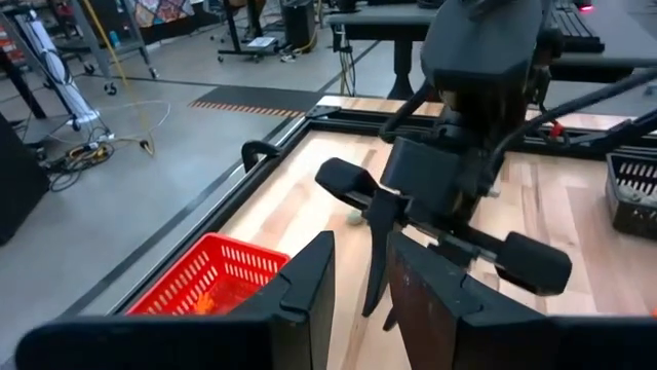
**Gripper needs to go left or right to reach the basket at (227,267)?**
left

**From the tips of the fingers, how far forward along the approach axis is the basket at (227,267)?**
23.4cm

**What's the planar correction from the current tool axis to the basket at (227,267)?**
left by 13.2cm and down by 16.3cm

